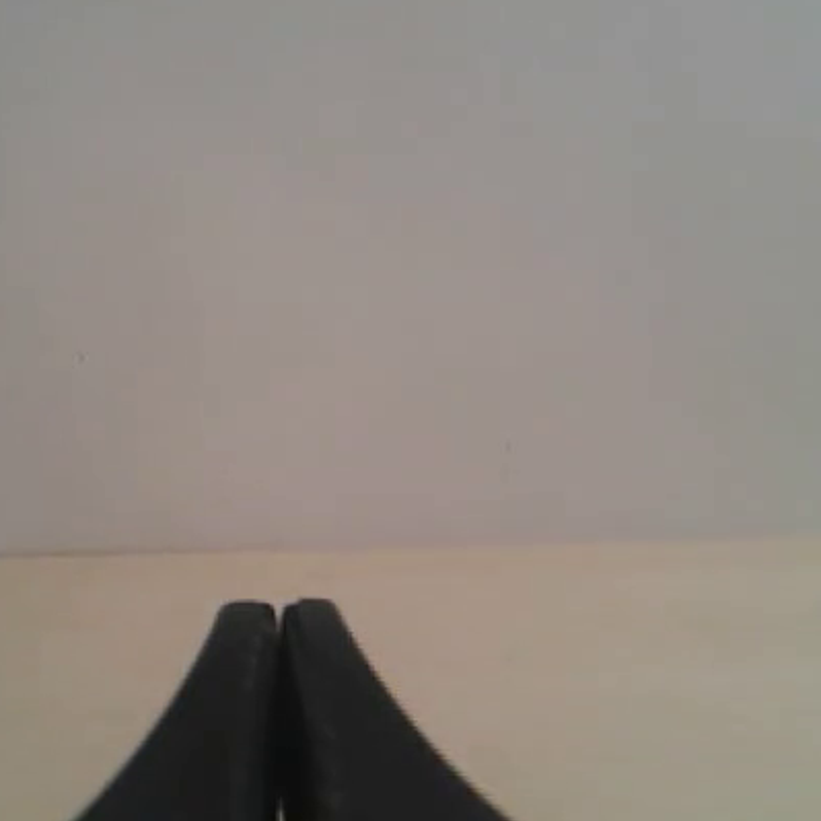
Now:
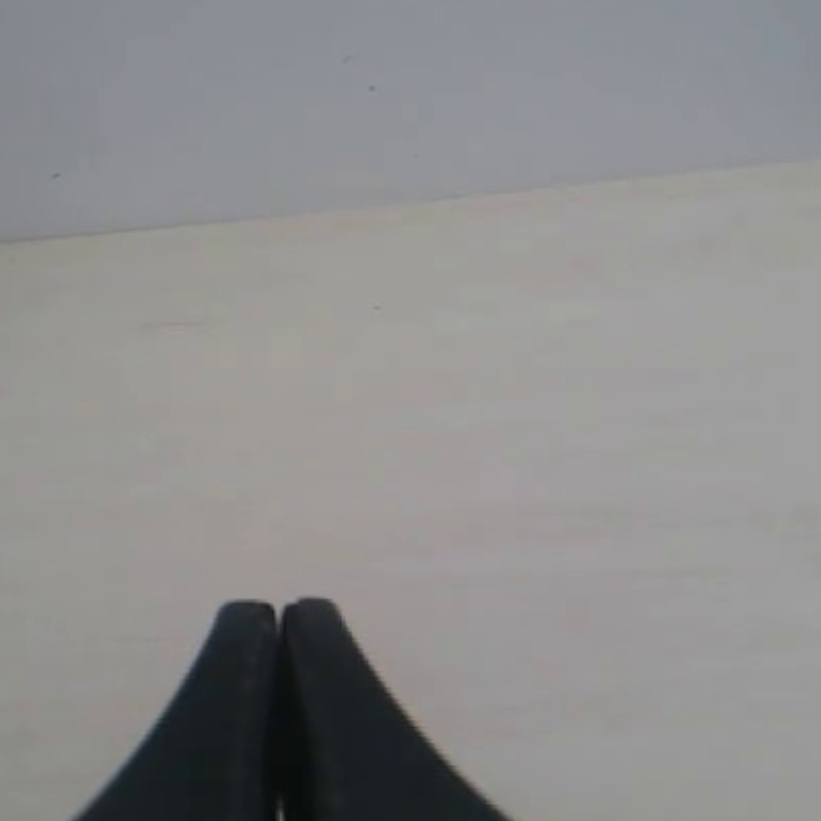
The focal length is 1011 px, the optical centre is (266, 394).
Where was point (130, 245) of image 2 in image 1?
[281, 561]
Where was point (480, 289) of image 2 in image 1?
[606, 640]
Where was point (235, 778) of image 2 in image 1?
on the gripper
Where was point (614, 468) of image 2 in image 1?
out of view
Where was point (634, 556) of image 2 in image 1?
out of view
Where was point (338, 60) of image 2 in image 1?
[476, 414]
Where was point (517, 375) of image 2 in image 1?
[642, 743]
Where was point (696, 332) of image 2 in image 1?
[818, 712]
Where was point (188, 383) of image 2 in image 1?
hidden
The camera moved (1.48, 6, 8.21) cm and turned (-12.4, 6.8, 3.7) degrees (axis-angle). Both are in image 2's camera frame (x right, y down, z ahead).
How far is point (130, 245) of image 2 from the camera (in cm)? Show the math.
In image 1: (281, 561)
Lens distortion: small
With the camera's turn undone = (281, 561) rotated by (12.4, -6.8, -3.7) degrees = (164, 343)
Disparity in y = 343 - 245 = 98 px
Pixels from centre = 343 - 394 = -51 px
Depth = (focal length * move down - pixels from centre * move ahead) / disparity = (1011 * 6 - (-51) * 8.21) / 98 = (6066 - (-418.71)) / 98 = 6484.71 / 98 = 66.2 cm
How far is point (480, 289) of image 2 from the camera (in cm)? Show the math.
In image 1: (606, 640)
Lens distortion: small
With the camera's turn undone = (606, 640) rotated by (12.4, -6.8, -3.7) degrees = (477, 395)
Disparity in y = 395 - 289 = 106 px
Pixels from centre = 395 - 394 = 1 px
Depth = (focal length * move down - pixels from centre * move ahead) / disparity = (1011 * 6 - 1 * 8.21) / 106 = (6066 - 8.21) / 106 = 6057.79 / 106 = 57.1 cm
